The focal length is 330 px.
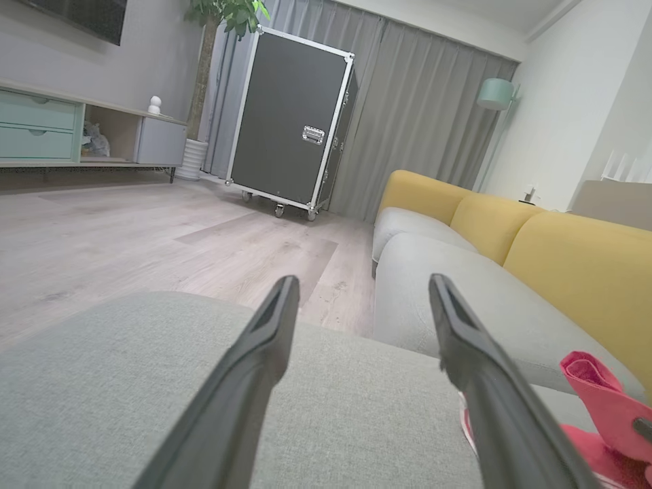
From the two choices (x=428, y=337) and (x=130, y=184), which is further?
(x=130, y=184)

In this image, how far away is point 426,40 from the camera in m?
3.341

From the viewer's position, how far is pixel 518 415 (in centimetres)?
5.6

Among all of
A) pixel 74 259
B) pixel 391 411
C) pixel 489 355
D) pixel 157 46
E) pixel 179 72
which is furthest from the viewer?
pixel 179 72

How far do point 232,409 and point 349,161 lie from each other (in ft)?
12.240

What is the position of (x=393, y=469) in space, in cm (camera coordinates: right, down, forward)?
(5.2, 17.4, 24.3)

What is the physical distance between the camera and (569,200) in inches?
66.79

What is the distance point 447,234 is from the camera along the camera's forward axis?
2015 mm

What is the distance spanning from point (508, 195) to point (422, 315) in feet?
7.608

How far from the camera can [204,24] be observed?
3.028 metres

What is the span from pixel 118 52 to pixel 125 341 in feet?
8.969

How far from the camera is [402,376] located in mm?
377

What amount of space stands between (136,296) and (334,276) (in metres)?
1.348

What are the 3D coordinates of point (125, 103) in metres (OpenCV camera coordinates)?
(-1.450, -1.023, 2.562)

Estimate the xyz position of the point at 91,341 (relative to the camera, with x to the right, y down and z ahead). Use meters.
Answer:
(-0.224, 0.094, 0.331)

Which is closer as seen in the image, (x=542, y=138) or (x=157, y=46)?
(x=542, y=138)

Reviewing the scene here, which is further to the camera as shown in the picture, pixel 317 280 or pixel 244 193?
pixel 244 193

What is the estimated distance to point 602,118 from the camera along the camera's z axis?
5.280ft

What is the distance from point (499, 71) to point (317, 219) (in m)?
2.439

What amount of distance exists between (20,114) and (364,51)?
9.612 ft

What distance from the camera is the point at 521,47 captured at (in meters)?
3.163

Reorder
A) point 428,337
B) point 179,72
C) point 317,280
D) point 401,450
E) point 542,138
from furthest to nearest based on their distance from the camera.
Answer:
point 179,72 > point 542,138 > point 317,280 > point 428,337 > point 401,450

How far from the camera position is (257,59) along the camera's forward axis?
2.494 meters
